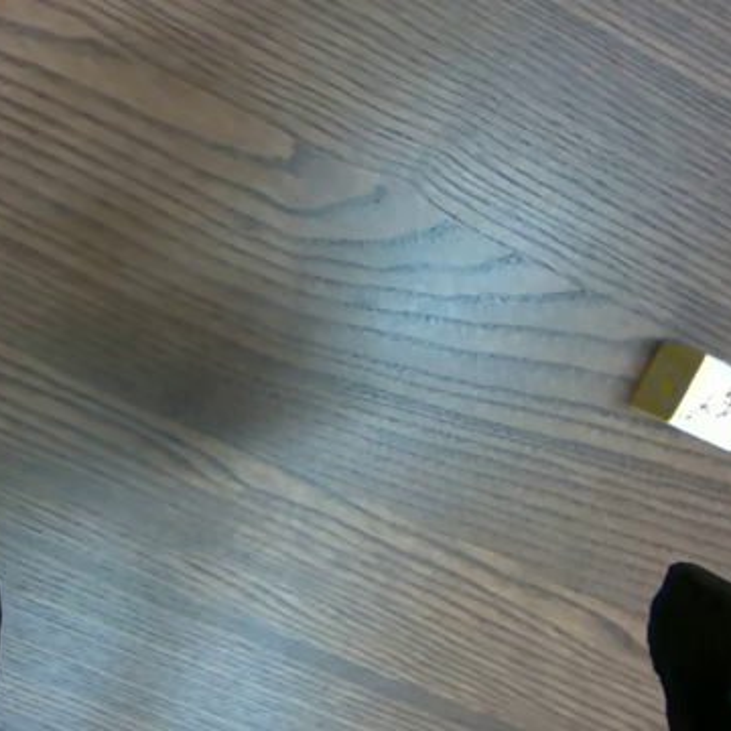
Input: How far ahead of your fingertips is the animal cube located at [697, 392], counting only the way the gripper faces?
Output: 15.0 cm
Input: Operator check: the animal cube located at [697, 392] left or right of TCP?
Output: right
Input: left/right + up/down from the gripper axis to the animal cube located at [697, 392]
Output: 15.2 cm right, 4.7 cm down
